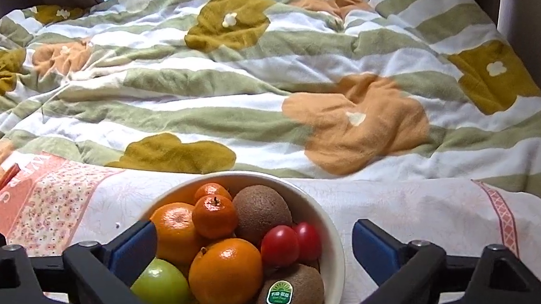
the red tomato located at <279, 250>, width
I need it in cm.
3.0
